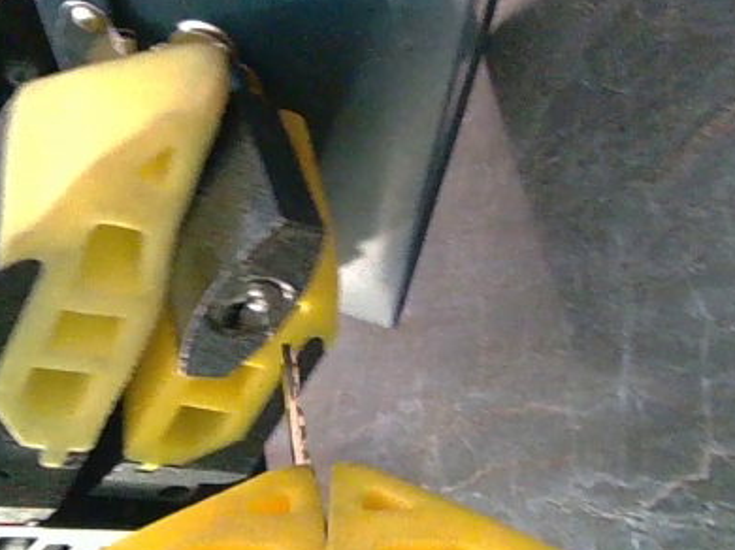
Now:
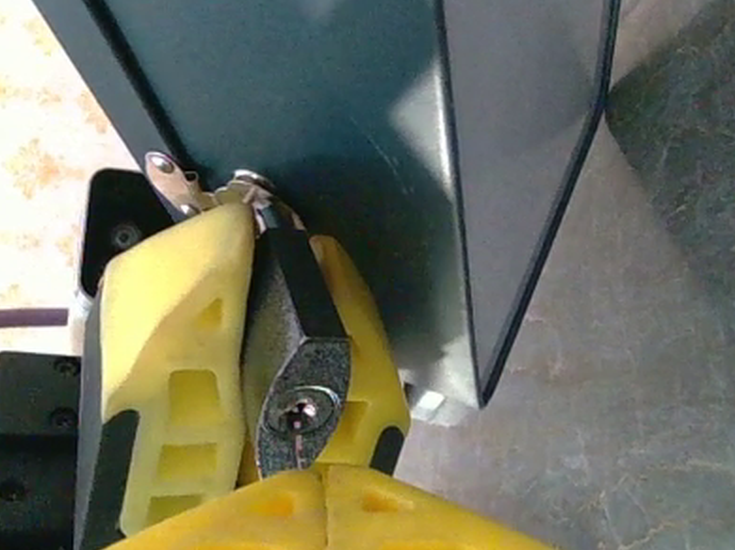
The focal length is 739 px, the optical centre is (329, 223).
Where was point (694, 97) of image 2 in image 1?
[582, 51]
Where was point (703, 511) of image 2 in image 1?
[534, 452]
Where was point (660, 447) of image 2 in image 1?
[499, 391]
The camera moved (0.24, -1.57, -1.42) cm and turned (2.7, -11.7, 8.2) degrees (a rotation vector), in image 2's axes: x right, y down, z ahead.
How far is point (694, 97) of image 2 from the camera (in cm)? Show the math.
Same point in image 1: (582, 51)
Lens distortion: small
With the camera's turn undone = (582, 51) rotated by (-2.7, 11.7, -8.2) degrees = (733, 25)
Parallax in y = 25 − 97 = -72 px
Pixels from centre = 25 − 223 = -198 px
Depth = (focal length × move down − pixels from centre × move ahead) ÷ parallax = (739 × (-1.57) − (-198) × (-1.42)) ÷ (-72) = (-1160.23 − 281.16) ÷ (-72) = -1441.39 ÷ (-72) = 20.0 cm
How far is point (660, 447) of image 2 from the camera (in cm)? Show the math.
Same point in image 1: (499, 391)
Lens distortion: small
With the camera's turn undone = (499, 391) rotated by (-2.7, 11.7, -8.2) degrees = (699, 403)
Parallax in y = 403 − 447 = -44 px
Pixels from centre = 403 − 223 = 180 px
Depth = (focal length × move down − pixels from centre × move ahead) ÷ parallax = (739 × (-1.57) − 180 × (-1.42)) ÷ (-44) = (-1160.23 − (-255.6)) ÷ (-44) = -904.63 ÷ (-44) = 20.6 cm
